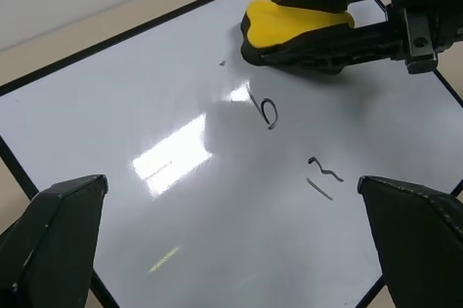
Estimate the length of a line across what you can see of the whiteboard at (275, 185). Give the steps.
True span ~ 18.5 cm
Opposite edges: (149, 25), (362, 296)
Span in pixels = sqrt((362 - 149)**2 + (296 - 25)**2) = 345 px
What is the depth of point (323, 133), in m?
0.23
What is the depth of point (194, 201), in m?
0.19
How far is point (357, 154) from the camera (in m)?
0.23
